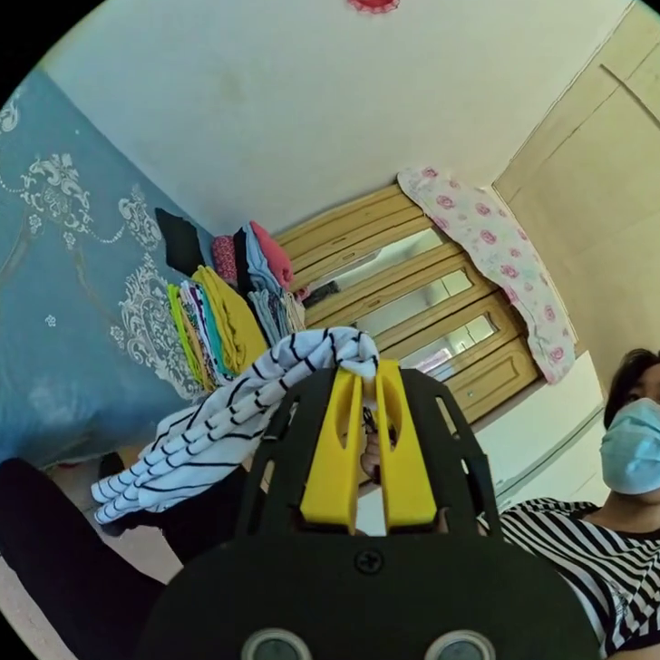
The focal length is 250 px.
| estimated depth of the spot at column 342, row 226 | 1.79 metres |
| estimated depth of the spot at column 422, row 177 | 1.69 metres |
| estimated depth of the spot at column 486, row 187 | 2.13 metres |
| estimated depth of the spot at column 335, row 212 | 1.80 metres |
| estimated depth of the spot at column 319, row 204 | 1.70 metres |
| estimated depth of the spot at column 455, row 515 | 0.05 metres |
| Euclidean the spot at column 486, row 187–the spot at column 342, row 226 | 1.73 metres |
